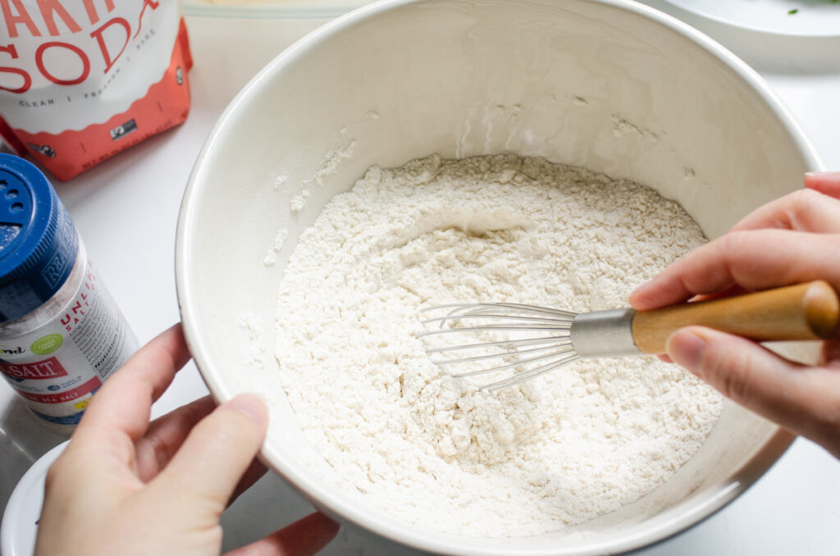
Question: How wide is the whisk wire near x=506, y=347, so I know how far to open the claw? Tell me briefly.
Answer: 1.5 inches, roughly.

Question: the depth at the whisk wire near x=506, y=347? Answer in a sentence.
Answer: The whisk wire near x=506, y=347 sits about 14.2 inches away.

